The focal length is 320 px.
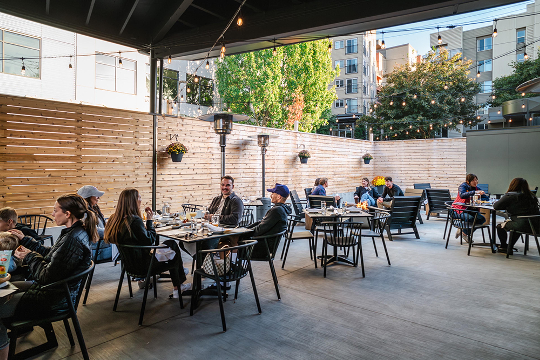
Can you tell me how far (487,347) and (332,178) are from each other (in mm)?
10567

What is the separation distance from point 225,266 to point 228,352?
2.70 feet

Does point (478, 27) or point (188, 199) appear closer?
point (188, 199)

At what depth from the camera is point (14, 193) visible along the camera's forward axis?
17.8ft

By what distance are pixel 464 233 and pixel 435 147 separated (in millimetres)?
8360

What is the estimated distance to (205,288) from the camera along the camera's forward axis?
409 cm

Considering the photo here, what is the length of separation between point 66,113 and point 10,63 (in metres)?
8.63

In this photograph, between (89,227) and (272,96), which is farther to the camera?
(272,96)

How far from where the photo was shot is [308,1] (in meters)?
5.84

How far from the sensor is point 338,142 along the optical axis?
13.8 m

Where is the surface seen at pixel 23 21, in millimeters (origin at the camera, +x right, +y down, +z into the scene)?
(-9191, -5914, 12016)

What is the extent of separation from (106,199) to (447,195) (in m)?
8.54

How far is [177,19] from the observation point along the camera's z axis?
250 inches

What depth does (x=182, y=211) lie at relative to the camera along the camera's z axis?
24.5 feet

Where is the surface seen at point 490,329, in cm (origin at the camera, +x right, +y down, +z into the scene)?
(215, 146, 314)

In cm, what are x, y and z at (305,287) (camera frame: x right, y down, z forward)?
(48, 145, 433)

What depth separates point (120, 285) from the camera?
360 centimetres

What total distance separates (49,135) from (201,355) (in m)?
5.21

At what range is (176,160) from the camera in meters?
7.61

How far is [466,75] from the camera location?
21.1 m

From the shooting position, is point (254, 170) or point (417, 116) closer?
point (254, 170)

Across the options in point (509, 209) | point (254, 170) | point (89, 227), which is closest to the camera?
point (89, 227)

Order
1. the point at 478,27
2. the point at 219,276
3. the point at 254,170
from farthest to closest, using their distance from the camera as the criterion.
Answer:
the point at 478,27, the point at 254,170, the point at 219,276
